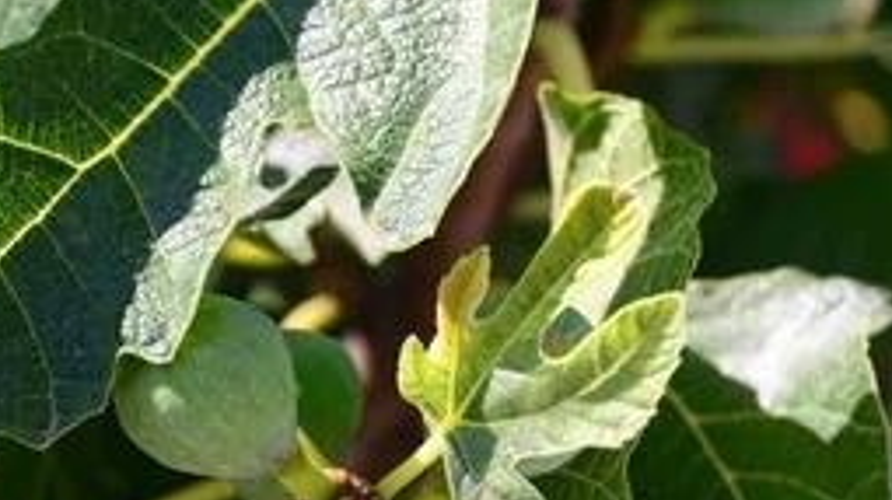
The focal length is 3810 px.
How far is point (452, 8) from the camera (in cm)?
61.0
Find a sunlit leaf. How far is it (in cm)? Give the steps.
Location: (543, 361)
Endpoints: (452, 498), (641, 204)
Span in the image = √((641 - 452)² + (498 - 204)²) = 350 px
Real span ≈ 5.5 cm
Depth = focal length · real span / span in the image = 3810 · 5.5 / 350 = 59.9 cm
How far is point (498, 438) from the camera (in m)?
0.591
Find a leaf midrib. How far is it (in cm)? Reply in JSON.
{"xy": [166, 96], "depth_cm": 60.8}
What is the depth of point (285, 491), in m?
0.622
